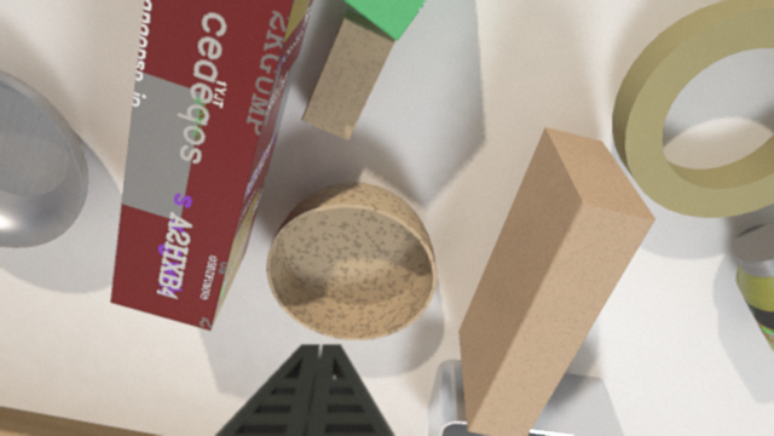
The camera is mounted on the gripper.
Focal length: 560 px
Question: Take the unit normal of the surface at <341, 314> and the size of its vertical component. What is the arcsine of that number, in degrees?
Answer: 9

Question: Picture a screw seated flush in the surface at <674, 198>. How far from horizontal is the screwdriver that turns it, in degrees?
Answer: 90

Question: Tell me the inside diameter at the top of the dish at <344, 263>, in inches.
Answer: 4

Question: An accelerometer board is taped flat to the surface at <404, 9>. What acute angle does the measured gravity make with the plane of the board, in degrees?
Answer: 90

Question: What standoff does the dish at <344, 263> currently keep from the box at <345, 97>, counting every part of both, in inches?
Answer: 1

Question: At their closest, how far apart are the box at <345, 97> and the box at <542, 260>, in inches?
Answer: 4

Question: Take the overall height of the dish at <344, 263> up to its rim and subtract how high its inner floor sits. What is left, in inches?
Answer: 1

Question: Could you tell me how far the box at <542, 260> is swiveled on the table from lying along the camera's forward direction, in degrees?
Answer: 10

